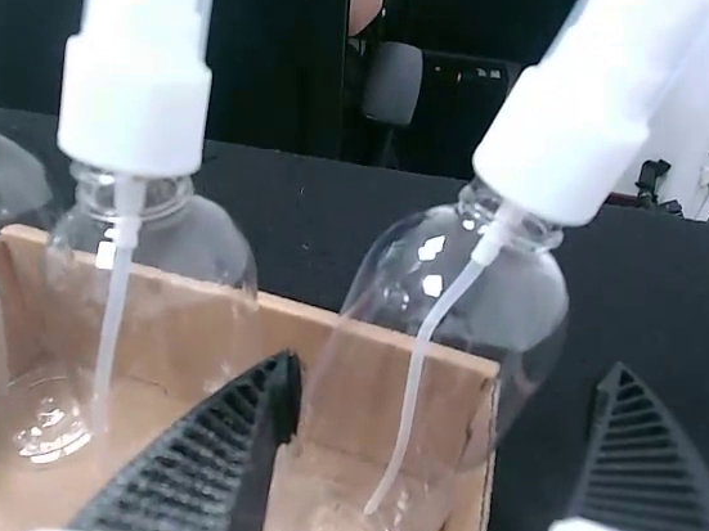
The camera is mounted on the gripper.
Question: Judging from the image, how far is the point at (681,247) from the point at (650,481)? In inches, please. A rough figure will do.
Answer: 8 in

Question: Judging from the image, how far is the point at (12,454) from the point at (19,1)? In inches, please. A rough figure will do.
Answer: 17 in

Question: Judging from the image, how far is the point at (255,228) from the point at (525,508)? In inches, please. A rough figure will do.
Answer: 6 in

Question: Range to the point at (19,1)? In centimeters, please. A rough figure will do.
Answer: 47 cm

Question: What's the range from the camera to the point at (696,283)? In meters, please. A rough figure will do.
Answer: 0.25 m

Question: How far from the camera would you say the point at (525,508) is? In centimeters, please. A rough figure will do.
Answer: 17 cm

